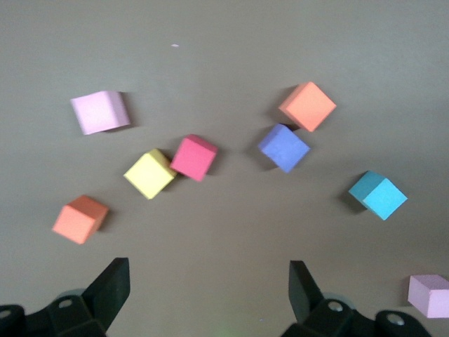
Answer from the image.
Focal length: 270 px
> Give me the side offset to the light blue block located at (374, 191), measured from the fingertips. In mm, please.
280 mm to the right
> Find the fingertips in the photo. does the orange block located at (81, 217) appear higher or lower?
higher
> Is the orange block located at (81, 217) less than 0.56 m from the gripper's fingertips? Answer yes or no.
yes
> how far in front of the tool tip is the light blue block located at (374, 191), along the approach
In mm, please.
331 mm
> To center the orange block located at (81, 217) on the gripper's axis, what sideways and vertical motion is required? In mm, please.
260 mm to the left, then 53 mm down
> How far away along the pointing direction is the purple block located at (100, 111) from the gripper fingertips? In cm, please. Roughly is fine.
31 cm
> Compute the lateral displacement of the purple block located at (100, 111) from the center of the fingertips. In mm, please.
205 mm to the left
